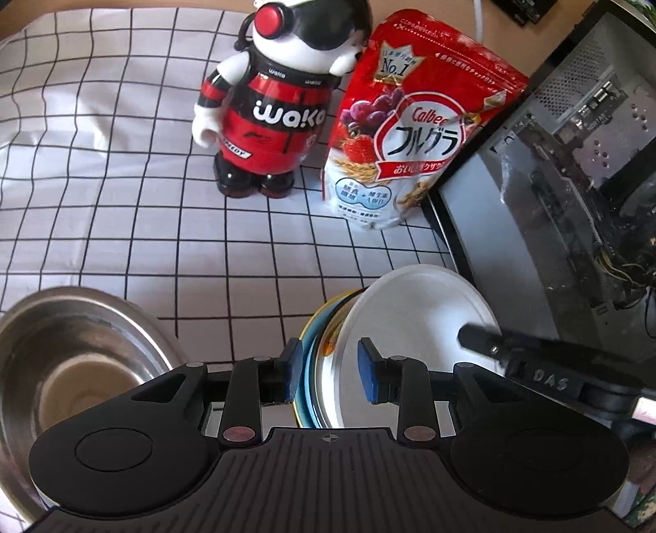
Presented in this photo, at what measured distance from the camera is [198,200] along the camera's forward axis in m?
0.298

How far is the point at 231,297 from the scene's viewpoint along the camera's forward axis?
27.0cm

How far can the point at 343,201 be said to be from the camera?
32.3 cm

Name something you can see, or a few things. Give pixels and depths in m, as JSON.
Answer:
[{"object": "steel bowl", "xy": [74, 361], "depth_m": 0.160}, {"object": "Calbee cereal bag", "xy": [410, 135], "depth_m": 0.268}, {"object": "white grid-patterned tablecloth", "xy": [123, 204], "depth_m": 0.259}, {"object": "red Wako mascot figurine", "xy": [275, 106], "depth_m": 0.216}, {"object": "open computer case", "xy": [574, 184], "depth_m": 0.235}]

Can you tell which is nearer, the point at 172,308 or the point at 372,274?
the point at 172,308

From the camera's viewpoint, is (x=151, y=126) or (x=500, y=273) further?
(x=500, y=273)

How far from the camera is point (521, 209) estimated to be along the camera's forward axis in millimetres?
301

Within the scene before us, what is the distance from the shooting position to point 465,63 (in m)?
0.207

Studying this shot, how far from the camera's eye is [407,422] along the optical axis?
65mm

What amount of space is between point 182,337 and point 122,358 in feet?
0.213

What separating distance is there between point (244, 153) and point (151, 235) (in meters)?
0.120

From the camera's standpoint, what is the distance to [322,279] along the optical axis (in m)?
0.318

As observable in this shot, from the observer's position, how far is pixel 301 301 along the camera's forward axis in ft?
0.976

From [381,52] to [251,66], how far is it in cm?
9.9

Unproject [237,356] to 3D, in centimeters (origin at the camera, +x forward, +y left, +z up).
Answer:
(24.9, 8.0, -7.4)

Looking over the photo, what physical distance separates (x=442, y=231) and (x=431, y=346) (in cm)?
24.2

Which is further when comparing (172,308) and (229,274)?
(229,274)

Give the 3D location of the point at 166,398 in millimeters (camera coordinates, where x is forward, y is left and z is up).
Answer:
(75, 48, -37)
